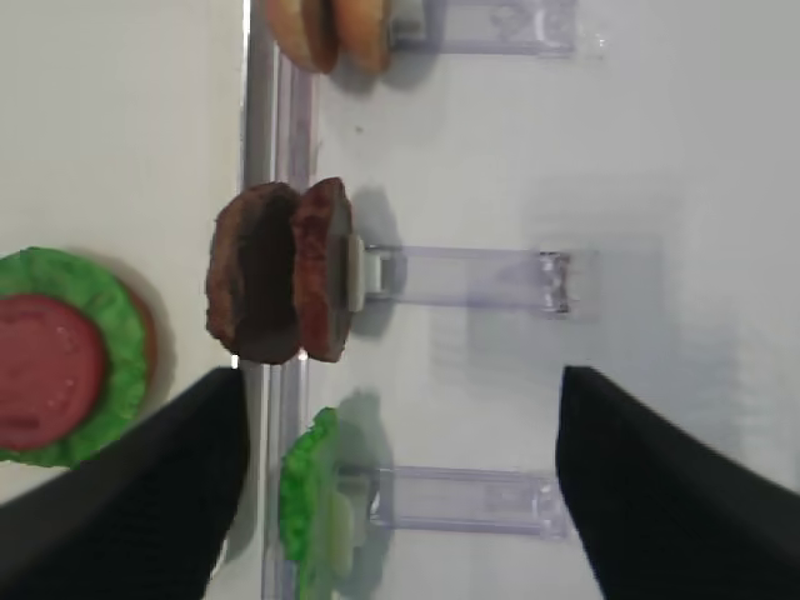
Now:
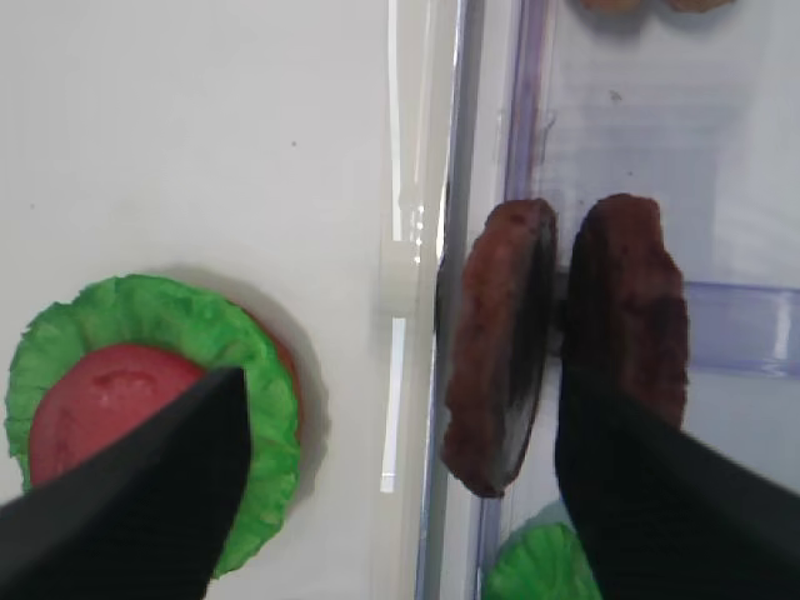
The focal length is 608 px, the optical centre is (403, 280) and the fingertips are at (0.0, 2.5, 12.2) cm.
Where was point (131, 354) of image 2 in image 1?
[30, 301]
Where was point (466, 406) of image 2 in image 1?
[213, 288]
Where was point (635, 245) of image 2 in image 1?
[309, 196]
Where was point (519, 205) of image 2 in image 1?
[259, 184]
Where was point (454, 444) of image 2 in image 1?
[210, 315]
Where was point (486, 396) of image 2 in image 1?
[222, 281]
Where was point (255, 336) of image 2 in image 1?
[115, 288]
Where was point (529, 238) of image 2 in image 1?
[259, 199]
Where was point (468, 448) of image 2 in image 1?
[216, 316]
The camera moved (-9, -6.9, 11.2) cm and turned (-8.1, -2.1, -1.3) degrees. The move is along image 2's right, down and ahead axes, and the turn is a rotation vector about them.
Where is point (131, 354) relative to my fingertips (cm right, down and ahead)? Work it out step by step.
Match in image 1: (30, 301)
Lens distortion: small
Corrected for the turn = (30, 301) rotated by (8.1, 2.1, 1.3) degrees = (58, 207)
Shift in y = 207 - 354 = -147 px
Pixels from centre = 207 - 280 = -73 px
Depth = (focal length * move down - pixels from centre * move ahead) / shift = (608 * (-6.9) - (-73) * 11.2) / (-147) = (-4195.2 - (-817.6)) / (-147) = -3377.6 / (-147) = 23.0 cm
Right of the camera = (x - centre x) * depth / focal length = (131 - 403) * 23.0 / 608 = -10.3 cm
Down from the camera = (y - centre y) * depth / focal length = (354 - 280) * 23.0 / 608 = 2.8 cm
From the fingertips = (right, down, depth) - fingertips = (-10.3, 2.8, 23.0) - (0.0, 2.5, 12.2) = (-10.3, 0.3, 10.8) cm
Would closing now pinch that exact spot? no
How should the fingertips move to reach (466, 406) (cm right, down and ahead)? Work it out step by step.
Match in image 1: (213, 288)
Lens distortion: small
Corrected for the turn = (213, 288) rotated by (8.1, 2.1, 1.3) degrees = (237, 198)
Shift in x = 237 - 466 = -229 px
Pixels from centre = 237 - 403 = -166 px
Depth = (focal length * move right - pixels from centre * move ahead) / shift = (608 * (-9) - (-166) * 11.2) / (-229) = (-5472 - (-1859.2)) / (-229) = -3612.8 / (-229) = 15.8 cm
Right of the camera = (x - centre x) * depth / focal length = (466 - 403) * 15.8 / 608 = 1.6 cm
Down from the camera = (y - centre y) * depth / focal length = (406 - 280) * 15.8 / 608 = 3.3 cm
From the fingertips = (right, down, depth) - fingertips = (1.6, 3.3, 15.8) - (0.0, 2.5, 12.2) = (1.6, 0.8, 3.6) cm
Would closing now pinch that exact spot? no
